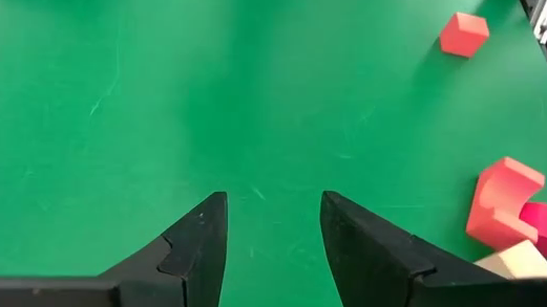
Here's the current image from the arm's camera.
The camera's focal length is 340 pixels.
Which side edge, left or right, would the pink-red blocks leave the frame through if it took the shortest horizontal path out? right
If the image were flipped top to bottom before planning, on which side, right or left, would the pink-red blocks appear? right
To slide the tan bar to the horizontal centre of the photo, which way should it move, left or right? left
